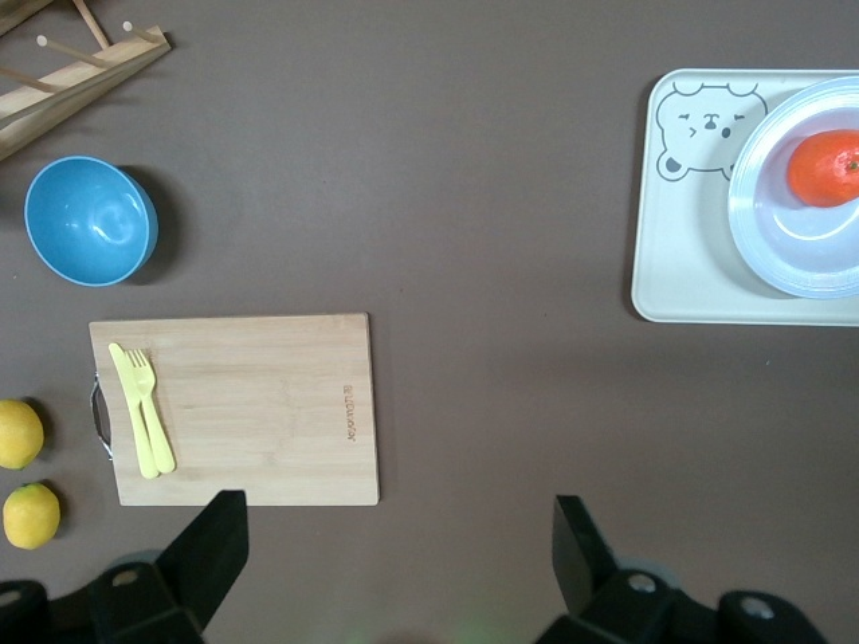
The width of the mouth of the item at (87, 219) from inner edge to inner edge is 0.12 m.
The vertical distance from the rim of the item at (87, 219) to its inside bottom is 0.04 m.
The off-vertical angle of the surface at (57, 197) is 38 degrees.
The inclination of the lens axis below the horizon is 79 degrees.
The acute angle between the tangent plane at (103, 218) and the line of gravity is 81 degrees.
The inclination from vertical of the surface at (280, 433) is 90 degrees.
